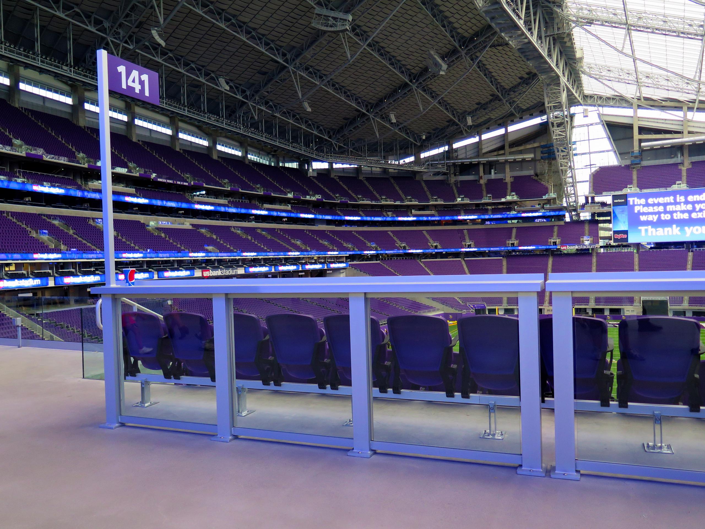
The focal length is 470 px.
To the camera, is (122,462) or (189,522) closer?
(189,522)

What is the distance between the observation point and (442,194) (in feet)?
166

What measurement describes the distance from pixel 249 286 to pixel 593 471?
257 cm

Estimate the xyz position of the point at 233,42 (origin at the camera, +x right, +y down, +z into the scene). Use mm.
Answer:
(-6631, -12322, 26234)

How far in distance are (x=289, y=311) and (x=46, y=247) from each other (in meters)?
22.4

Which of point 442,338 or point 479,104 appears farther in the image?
point 479,104

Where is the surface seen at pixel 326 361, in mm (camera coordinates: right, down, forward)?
(-200, 737, 3594)

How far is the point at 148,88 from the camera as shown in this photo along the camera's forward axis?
15.5 ft

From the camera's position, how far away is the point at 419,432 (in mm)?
3213

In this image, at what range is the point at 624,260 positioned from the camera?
38.1 m

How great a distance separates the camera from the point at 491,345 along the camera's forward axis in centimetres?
315

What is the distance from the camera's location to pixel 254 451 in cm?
337

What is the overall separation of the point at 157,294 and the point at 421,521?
2776 mm

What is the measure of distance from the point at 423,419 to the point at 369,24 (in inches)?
1052

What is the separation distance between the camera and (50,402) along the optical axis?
16.0ft

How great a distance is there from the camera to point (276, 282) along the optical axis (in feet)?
12.1

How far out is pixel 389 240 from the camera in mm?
47875

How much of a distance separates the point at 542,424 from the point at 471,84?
1399 inches

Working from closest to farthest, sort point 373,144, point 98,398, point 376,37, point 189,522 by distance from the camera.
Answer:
point 189,522, point 98,398, point 376,37, point 373,144

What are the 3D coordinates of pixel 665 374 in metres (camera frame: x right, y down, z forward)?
(1.89, 0.66, 2.85)

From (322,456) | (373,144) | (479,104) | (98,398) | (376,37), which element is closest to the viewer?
(322,456)

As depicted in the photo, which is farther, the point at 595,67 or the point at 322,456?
the point at 595,67

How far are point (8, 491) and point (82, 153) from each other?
28.6 meters
